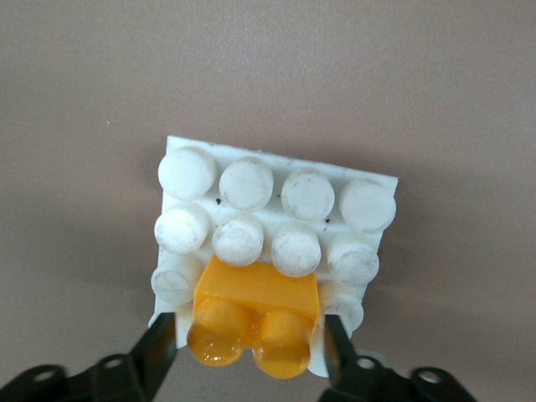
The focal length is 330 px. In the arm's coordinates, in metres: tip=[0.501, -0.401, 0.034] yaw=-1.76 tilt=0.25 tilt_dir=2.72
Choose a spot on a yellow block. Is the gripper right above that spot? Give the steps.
Yellow block: pixel (255, 322)
Going straight down, the gripper lands at: (250, 327)
Error right in the image: about 0.004 m
Error up in the image: about 0.007 m
Image right, in the arm's axes = (cos(yaw), sin(yaw)) = (cos(-1.76), sin(-1.76)) = (-0.188, -0.982)
Image up, in the arm's axes = (-sin(yaw), cos(yaw)) = (0.982, -0.188)
Move = error right * image right + error up * image up = 0.004 * (-0.188, -0.982) + 0.007 * (0.982, -0.188) = (0.006, -0.005) m
Target = tip + move = (0.501, -0.401) + (0.006, -0.005) = (0.507, -0.406) m
Distance to move = sqrt(0.006^2 + (-0.005)^2) = 0.008 m
Lined up (within 0.02 m)? 0.008 < 0.02, so yes
